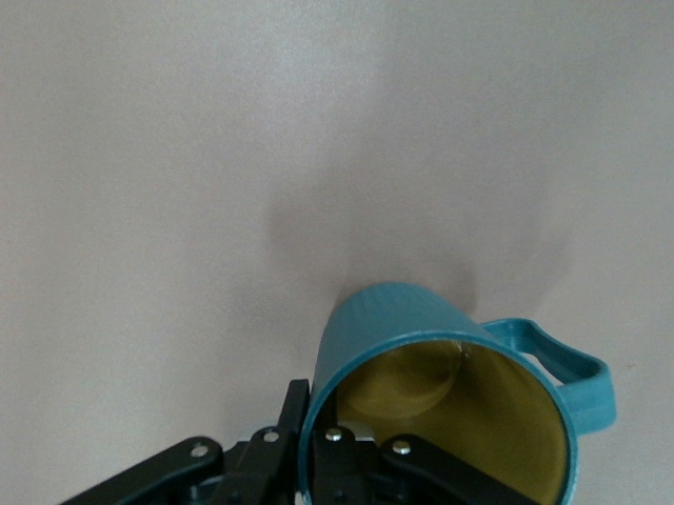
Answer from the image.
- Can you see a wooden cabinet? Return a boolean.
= false
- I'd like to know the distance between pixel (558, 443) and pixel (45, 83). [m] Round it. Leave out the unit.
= 0.26
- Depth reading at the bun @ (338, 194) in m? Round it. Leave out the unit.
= not found
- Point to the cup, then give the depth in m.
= (442, 389), 0.20 m
